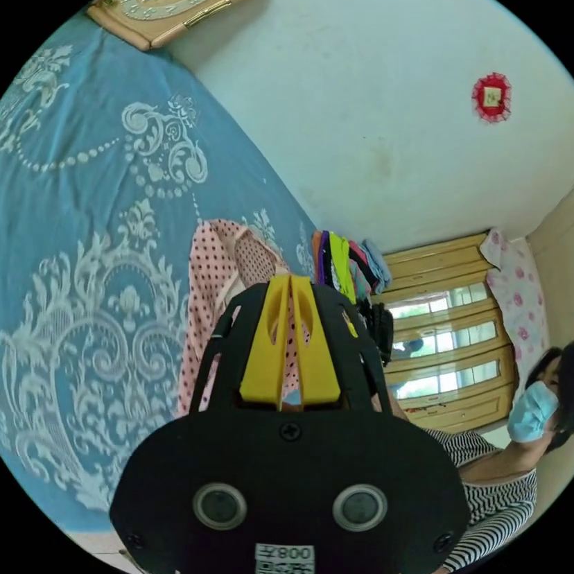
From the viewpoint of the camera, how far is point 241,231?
61.3 cm

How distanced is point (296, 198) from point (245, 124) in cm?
66.0

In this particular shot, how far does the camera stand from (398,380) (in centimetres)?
198.6

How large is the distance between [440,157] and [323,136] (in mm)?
830

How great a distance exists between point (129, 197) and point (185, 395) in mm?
431

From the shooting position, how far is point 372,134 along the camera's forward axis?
0.788 m

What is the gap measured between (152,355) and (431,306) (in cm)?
262.4

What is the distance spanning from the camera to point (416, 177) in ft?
3.520

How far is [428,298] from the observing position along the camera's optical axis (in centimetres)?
201.5

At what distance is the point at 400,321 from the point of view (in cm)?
214.3

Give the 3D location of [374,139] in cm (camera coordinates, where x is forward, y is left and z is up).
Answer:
(82.3, -47.6, 81.0)

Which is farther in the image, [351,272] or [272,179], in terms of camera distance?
[351,272]

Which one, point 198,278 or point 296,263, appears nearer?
point 198,278

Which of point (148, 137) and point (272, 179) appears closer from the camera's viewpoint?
point (148, 137)

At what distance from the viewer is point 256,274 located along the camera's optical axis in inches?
26.59

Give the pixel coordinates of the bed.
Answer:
(58, 236)

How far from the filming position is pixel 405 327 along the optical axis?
209.8 cm

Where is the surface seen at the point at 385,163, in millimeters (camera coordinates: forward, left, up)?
(991, -624, 778)
